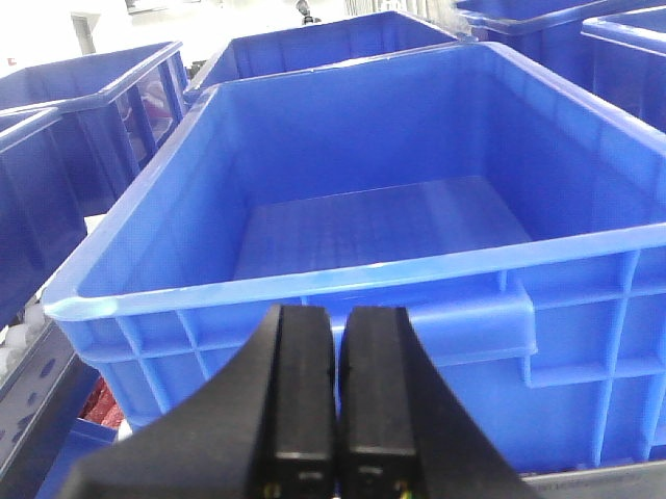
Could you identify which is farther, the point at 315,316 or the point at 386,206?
the point at 386,206

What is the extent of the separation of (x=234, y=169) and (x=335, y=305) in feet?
1.305

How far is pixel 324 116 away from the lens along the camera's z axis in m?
0.599

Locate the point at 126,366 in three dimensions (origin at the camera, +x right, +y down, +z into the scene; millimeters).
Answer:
(-94, 68, 249)

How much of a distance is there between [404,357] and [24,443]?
412 millimetres

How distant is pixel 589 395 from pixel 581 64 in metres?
0.528

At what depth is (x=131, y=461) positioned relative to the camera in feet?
0.203

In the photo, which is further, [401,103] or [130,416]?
[401,103]

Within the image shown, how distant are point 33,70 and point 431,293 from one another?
2.972 ft

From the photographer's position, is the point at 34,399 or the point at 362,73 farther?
the point at 362,73

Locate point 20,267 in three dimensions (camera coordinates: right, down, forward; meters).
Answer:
(-0.300, 0.042, 0.515)

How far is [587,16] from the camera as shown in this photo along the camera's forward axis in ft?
2.116

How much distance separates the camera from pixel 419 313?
0.214 metres

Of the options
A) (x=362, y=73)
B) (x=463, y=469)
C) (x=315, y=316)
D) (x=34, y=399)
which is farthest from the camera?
(x=362, y=73)

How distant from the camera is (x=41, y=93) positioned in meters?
0.881

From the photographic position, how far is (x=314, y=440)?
7.8 cm

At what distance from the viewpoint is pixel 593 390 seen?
25.0 centimetres

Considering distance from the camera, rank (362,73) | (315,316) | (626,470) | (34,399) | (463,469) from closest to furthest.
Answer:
(463,469)
(315,316)
(626,470)
(34,399)
(362,73)

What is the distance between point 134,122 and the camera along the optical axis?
2.247 feet

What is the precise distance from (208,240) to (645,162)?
0.332 m

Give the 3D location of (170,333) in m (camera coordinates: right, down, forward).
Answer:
(-0.070, 0.050, 0.238)

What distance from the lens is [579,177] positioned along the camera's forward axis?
36.4cm

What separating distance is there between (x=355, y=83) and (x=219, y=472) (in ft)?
1.823
